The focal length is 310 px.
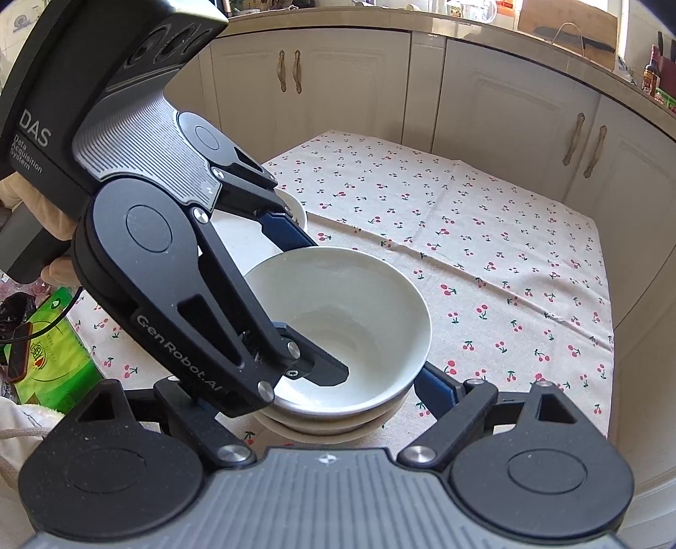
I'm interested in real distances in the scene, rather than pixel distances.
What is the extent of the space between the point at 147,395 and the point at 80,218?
59mm

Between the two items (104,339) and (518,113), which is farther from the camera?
(518,113)

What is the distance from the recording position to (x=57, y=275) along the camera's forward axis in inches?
4.49

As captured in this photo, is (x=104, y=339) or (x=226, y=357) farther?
(x=104, y=339)

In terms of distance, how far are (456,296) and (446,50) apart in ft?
2.073

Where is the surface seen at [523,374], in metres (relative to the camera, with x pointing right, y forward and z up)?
(0.170, 0.228, -0.073)

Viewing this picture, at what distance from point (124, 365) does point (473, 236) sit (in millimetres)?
410

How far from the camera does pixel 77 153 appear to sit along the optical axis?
62mm

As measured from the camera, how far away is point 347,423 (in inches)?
4.95

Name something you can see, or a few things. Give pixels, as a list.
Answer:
- countertop (549,47)

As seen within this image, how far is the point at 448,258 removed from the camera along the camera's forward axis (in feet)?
1.086

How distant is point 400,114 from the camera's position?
72.0 cm

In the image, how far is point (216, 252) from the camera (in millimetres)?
106

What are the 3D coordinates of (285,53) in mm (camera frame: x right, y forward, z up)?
(-125, 746, 711)

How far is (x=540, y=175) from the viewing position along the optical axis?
60.7cm

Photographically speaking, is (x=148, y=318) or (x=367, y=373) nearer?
(x=148, y=318)

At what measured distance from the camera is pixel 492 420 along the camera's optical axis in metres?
0.082

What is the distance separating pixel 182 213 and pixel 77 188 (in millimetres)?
40
